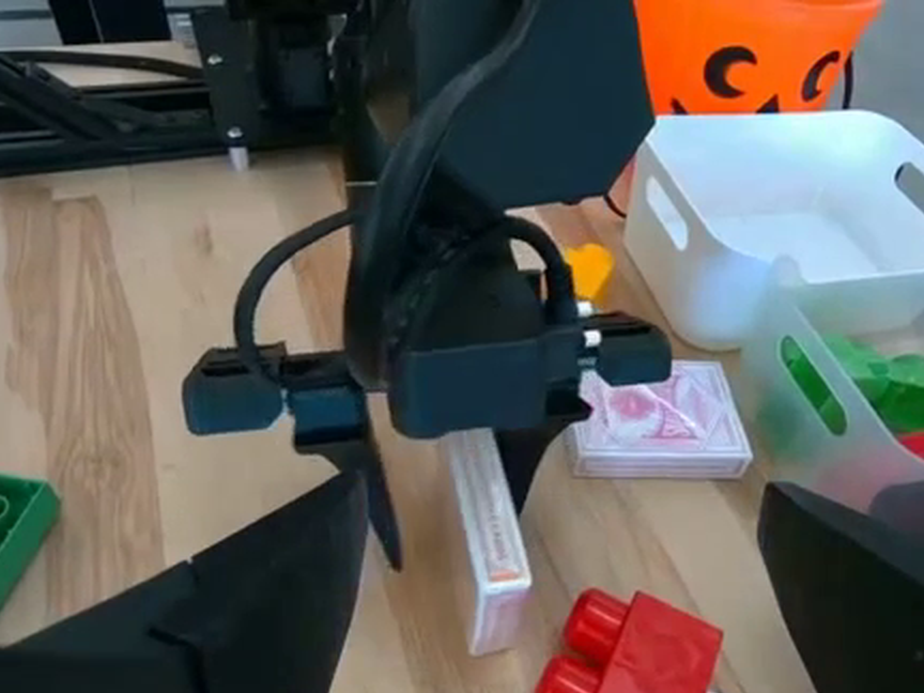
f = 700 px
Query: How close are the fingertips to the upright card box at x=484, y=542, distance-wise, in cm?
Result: around 15.1 cm
